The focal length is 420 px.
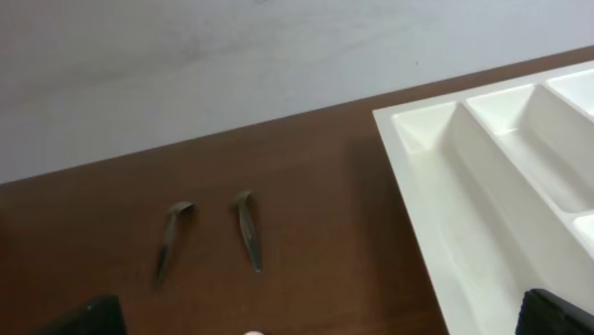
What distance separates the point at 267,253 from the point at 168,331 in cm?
10.1

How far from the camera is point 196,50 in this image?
1.901 feet

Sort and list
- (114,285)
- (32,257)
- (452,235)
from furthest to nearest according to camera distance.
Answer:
(32,257), (114,285), (452,235)

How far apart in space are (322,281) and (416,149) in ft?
0.62

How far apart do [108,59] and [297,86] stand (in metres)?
0.26

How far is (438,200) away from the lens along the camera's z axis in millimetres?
378

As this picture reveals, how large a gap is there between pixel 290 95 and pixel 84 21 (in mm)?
289

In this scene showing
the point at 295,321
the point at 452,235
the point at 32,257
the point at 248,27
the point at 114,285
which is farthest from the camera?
the point at 248,27

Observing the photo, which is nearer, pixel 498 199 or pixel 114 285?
pixel 498 199

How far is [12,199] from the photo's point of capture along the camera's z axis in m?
0.63

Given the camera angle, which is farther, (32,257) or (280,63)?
(280,63)

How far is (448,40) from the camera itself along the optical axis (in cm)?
57.1

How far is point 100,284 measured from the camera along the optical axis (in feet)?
1.33

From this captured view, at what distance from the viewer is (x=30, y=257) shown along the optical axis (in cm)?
48.1

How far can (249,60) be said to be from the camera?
0.59 metres

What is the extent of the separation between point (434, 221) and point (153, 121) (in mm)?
479

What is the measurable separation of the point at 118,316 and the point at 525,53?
639 mm

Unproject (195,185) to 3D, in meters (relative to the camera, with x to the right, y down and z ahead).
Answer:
(-0.123, 0.022, 0.521)

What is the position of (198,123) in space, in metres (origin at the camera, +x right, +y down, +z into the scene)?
(-0.146, -0.065, 0.632)

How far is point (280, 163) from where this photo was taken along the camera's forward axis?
511 millimetres

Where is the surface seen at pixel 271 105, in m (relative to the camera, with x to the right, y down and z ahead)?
(-0.037, -0.091, 0.618)

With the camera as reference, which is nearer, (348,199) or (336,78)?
(348,199)

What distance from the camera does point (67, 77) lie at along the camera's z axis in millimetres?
600
